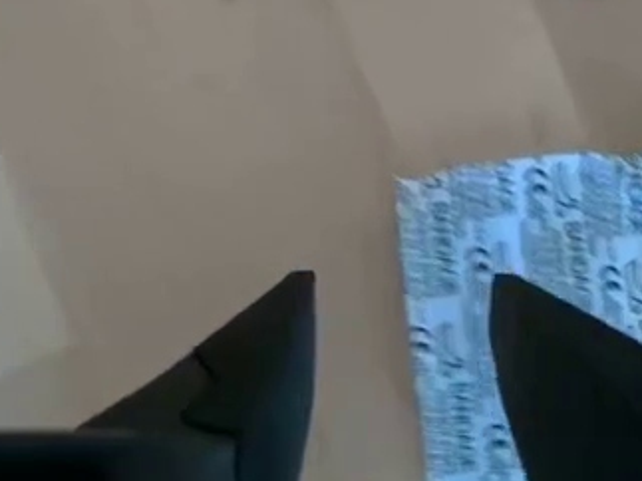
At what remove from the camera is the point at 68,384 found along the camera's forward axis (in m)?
0.17

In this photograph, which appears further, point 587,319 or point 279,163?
point 279,163

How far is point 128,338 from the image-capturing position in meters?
0.17

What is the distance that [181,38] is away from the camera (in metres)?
0.16

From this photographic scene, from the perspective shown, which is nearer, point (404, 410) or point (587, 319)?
point (587, 319)

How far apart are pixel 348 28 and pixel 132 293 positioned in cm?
8.7

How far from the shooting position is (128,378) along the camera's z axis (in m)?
0.17

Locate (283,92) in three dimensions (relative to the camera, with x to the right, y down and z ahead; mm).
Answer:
(-9, -38, 162)

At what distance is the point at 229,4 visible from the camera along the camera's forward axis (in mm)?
161

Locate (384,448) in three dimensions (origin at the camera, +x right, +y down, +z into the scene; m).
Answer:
(0.016, 0.052, 0.166)

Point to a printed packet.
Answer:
[589, 295]

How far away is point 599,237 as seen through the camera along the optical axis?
15.8 centimetres

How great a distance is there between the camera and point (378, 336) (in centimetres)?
16.4

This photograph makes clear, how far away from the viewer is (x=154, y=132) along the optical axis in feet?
0.54

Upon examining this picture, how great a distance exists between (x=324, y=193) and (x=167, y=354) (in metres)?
0.06

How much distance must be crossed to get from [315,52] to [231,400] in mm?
115
